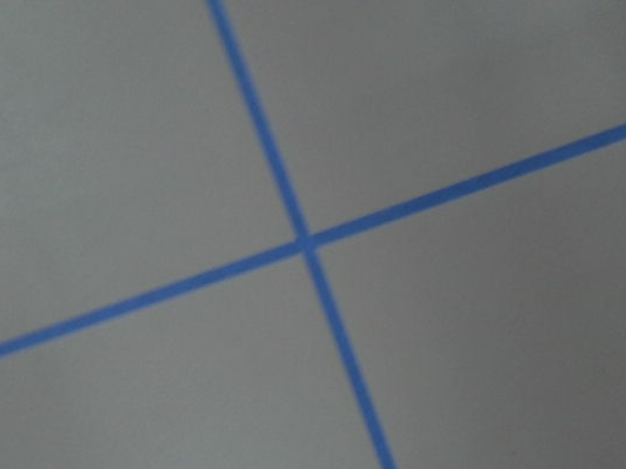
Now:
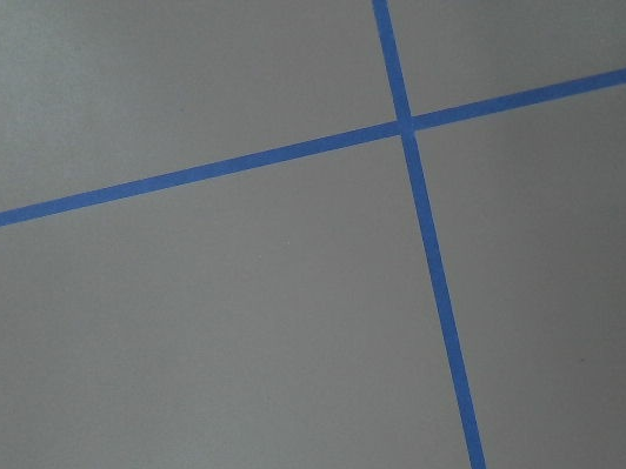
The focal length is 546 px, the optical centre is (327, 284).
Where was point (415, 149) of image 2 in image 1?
[319, 265]
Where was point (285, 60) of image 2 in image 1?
[180, 192]
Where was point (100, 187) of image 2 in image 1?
[16, 335]
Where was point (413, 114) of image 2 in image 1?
[311, 233]
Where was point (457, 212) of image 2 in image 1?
[367, 322]
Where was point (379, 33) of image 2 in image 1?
[269, 155]
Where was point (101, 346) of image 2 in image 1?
out of view
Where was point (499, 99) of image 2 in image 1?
[394, 207]
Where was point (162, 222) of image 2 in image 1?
[81, 363]
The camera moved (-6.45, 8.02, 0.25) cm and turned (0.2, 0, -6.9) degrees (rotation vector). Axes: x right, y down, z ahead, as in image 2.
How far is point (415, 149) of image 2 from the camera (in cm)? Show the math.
In image 1: (319, 265)
Lens distortion: small
With the camera's turn undone = (319, 265) rotated by (-0.2, 0, 6.9) degrees = (321, 266)
Disparity in y = 266 - 149 = 117 px
Pixels from centre = 266 - 284 = -18 px
Depth = (focal length * move down - pixels from centre * move ahead) / disparity = (546 * 8.02 - (-18) * 0.25) / 117 = (4378.92 - (-4.5)) / 117 = 4383.42 / 117 = 37.5 cm
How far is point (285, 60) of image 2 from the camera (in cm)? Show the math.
In image 1: (180, 192)
Lens distortion: small
With the camera's turn undone = (180, 192) rotated by (-0.2, 0, 6.9) degrees = (192, 177)
Disparity in y = 177 - 60 = 117 px
Pixels from centre = 177 - 284 = -107 px
Depth = (focal length * move down - pixels from centre * move ahead) / disparity = (546 * 8.02 - (-107) * 0.25) / 117 = (4378.92 - (-26.75)) / 117 = 4405.67 / 117 = 37.7 cm
